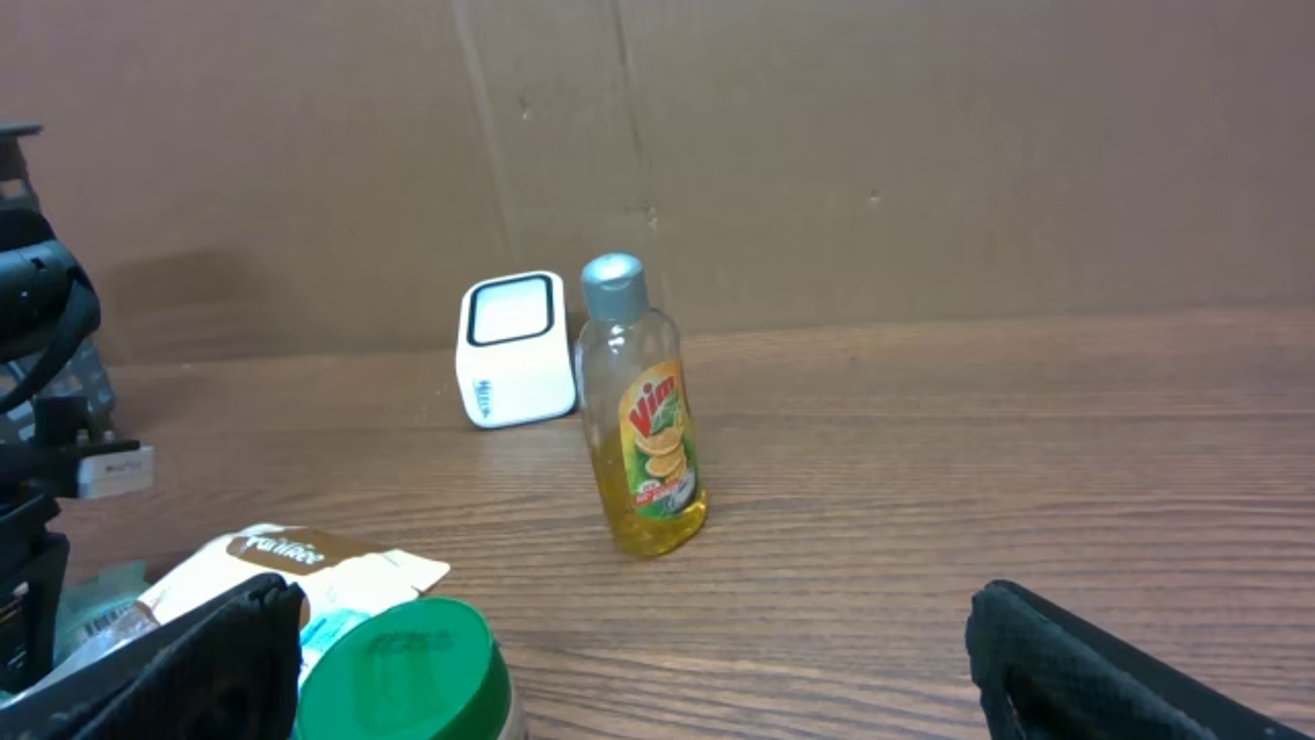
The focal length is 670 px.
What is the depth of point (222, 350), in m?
0.81
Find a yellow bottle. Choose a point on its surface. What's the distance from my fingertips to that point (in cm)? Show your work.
Where the fingertips would meet: at (649, 612), depth ≈ 9.5 cm
Yellow bottle: at (627, 348), depth ≈ 33.0 cm
Ahead = object depth - fingertip depth = 33.0 - 9.5 = 23.5 cm
Right of the fingertips ≈ -1.1 cm
Down from the fingertips ≈ -4.4 cm
Straight-line distance = sqrt(ahead^2 + right^2 + down^2) = sqrt(23.5^2 + (-1.1)^2 + (-4.4)^2) = 23.9 cm
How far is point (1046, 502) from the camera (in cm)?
35.8
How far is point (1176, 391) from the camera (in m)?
0.43
